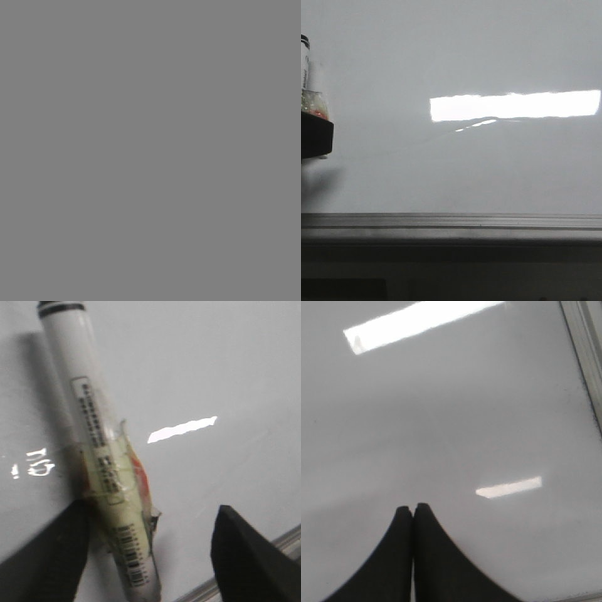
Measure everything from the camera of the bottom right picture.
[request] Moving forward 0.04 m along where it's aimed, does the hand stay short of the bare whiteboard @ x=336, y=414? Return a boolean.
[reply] True
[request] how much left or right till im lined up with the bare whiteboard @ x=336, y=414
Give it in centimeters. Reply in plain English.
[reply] With respect to the gripper tips, the lateral displacement of the bare whiteboard @ x=336, y=414 is 4.8 cm left.
